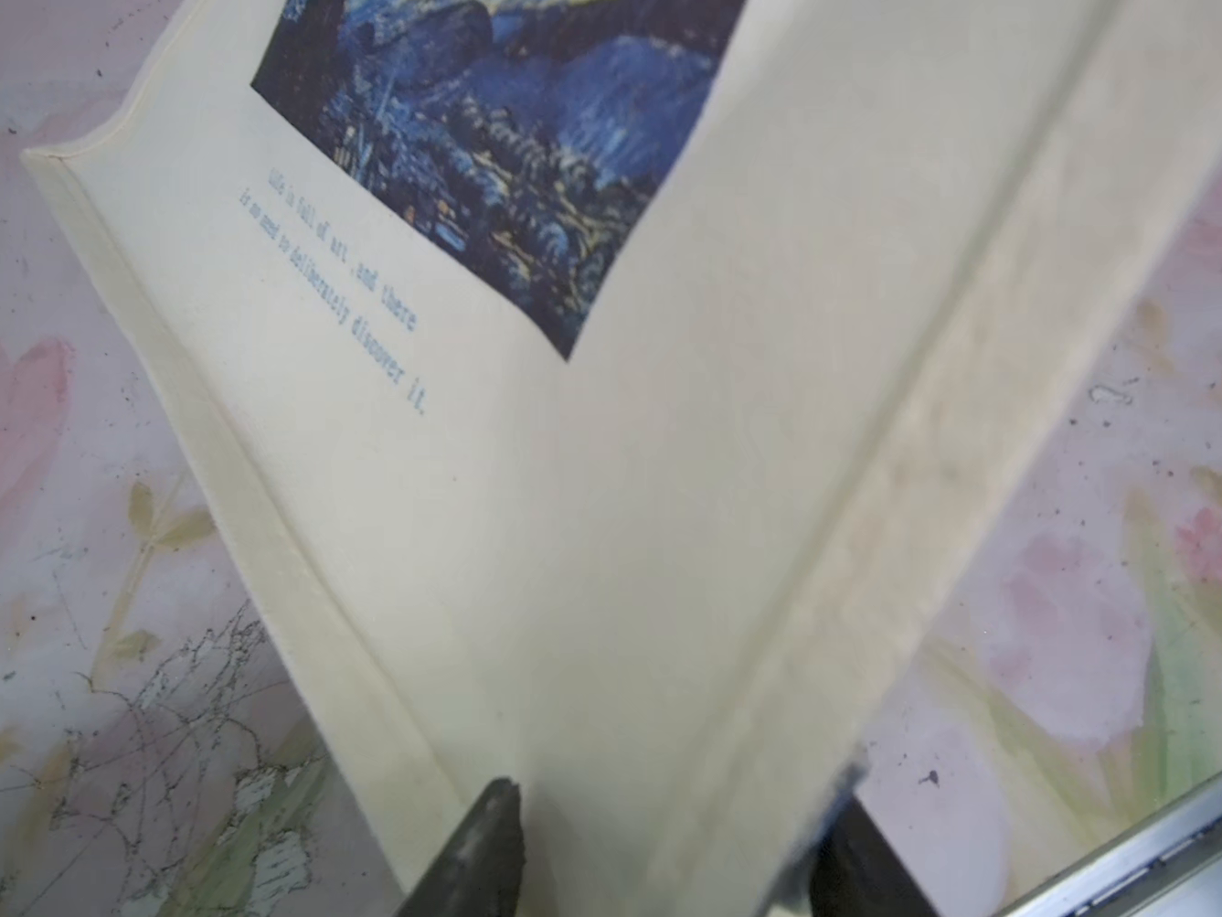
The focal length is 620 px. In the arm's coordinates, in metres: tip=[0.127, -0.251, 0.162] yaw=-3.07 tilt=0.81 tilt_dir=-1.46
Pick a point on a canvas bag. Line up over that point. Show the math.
Canvas bag: at (618, 327)
Spot straight below the gripper: (683, 745)
Gap right in the picture ≈ -0.007 m
Gap up in the picture ≈ 0.071 m
Picture right, in the arm's axes = (cos(yaw), sin(yaw)) = (cos(-3.07), sin(-3.07)) = (-0.997, -0.072)
Picture up, in the arm's axes = (-sin(yaw), cos(yaw)) = (0.072, -0.997)
Move = gap right · picture right + gap up · picture up = -0.007 · (-0.997, -0.072) + 0.071 · (0.072, -0.997) = (0.012, -0.070) m
Target = tip + move = (0.127, -0.251) + (0.012, -0.070) = (0.139, -0.321) m
Distance to move = √(0.012² + (-0.070)²) = 0.071 m
Lined up to begin with (within 0.02 m)? 0.071 ≥ 0.02, so no
